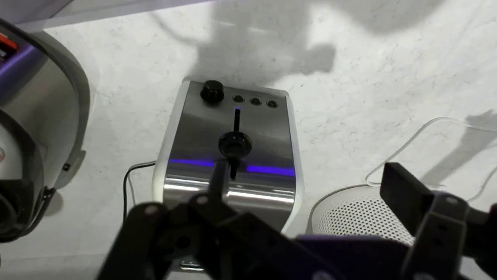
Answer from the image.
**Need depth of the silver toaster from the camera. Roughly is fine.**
The depth is 28 cm.

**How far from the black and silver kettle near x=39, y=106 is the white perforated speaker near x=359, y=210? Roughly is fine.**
I'd say 51 cm.

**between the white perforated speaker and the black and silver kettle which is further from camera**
The white perforated speaker lies farther out.

